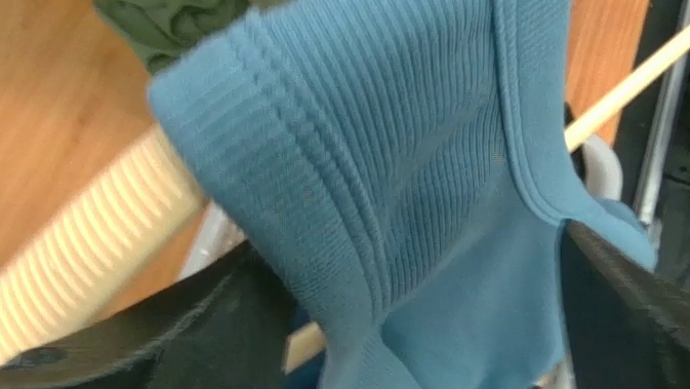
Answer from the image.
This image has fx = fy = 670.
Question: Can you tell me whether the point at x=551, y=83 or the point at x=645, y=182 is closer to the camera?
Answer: The point at x=551, y=83.

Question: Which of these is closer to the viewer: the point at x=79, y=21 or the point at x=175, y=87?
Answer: The point at x=175, y=87.

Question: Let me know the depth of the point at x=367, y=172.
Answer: Around 10.5 cm.

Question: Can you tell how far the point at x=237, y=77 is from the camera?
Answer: Around 9.2 cm.

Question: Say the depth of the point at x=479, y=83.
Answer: Around 10.9 cm.

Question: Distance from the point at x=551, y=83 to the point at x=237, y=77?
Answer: Around 5.9 cm.

